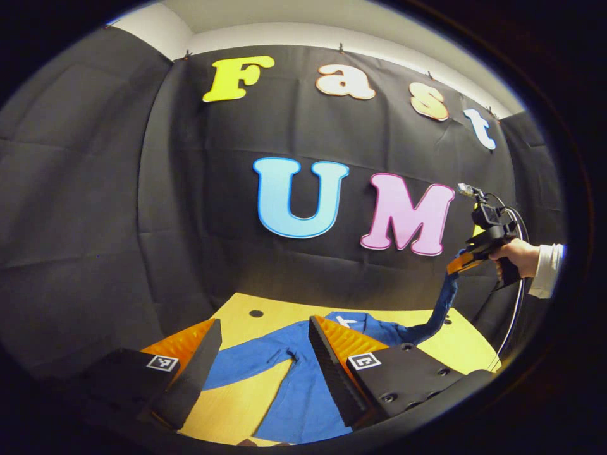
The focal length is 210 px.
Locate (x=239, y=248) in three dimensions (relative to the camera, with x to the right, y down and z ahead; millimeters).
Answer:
(-252, 93, 765)

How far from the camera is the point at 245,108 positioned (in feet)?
2.06

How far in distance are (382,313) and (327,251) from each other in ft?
1.43

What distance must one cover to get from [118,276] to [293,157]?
79.3 cm

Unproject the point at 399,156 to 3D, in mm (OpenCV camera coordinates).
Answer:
(376, -299, 661)

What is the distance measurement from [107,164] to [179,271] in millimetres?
577

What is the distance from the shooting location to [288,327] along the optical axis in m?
0.61

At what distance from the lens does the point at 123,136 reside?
17.44 inches

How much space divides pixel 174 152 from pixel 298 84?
0.60 m

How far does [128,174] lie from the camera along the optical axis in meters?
0.50

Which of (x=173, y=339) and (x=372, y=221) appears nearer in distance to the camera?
(x=173, y=339)

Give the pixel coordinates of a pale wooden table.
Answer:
(244, 404)

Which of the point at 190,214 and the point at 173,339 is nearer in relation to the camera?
the point at 173,339

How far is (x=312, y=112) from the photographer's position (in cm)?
64.0

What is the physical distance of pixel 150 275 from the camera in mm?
606

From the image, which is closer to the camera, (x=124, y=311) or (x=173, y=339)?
(x=173, y=339)

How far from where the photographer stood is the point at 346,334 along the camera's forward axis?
0.11 meters

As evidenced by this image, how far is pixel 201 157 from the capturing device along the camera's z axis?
2.200 ft
